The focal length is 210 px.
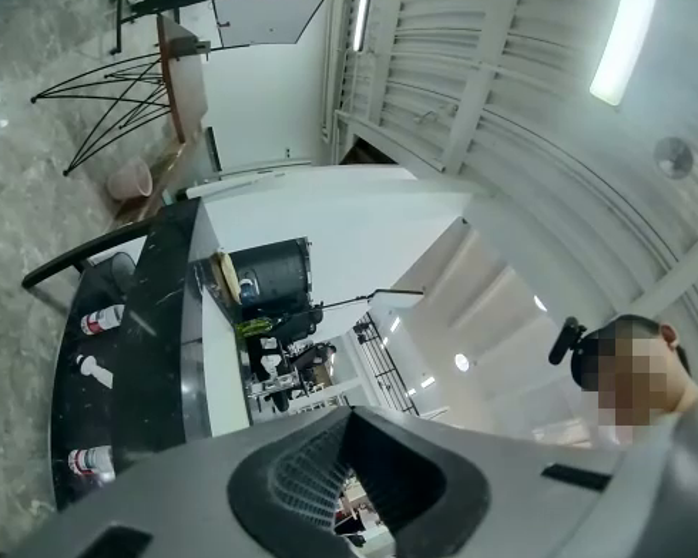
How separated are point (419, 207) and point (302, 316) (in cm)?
149.6

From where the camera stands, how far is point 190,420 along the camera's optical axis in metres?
0.24

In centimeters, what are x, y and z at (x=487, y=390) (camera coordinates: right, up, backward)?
(469.4, -366.3, -589.4)

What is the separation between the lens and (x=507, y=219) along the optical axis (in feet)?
5.19

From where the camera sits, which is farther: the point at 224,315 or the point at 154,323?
the point at 224,315

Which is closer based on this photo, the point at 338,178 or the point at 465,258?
the point at 338,178

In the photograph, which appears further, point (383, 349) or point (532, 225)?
point (383, 349)

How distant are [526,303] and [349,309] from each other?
457.9cm

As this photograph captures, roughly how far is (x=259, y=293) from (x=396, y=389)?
6.31 metres

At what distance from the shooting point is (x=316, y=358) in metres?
2.64

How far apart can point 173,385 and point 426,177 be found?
253.1 cm

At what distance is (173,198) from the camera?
63.41 inches

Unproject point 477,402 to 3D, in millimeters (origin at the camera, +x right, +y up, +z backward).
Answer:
(4463, -4146, -6015)

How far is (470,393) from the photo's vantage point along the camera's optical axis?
6227 millimetres

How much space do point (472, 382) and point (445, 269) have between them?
4.10m

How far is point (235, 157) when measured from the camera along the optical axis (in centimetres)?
404.1

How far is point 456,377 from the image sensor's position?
6.62 metres

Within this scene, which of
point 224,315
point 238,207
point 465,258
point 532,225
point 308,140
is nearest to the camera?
point 224,315

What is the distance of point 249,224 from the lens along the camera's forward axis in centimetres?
118.9

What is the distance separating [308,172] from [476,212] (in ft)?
5.32

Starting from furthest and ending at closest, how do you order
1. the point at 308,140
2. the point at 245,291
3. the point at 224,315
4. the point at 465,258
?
the point at 465,258
the point at 308,140
the point at 245,291
the point at 224,315

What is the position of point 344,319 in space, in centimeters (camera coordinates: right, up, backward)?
(-10.9, -88.9, -462.6)

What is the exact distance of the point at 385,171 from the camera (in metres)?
2.36
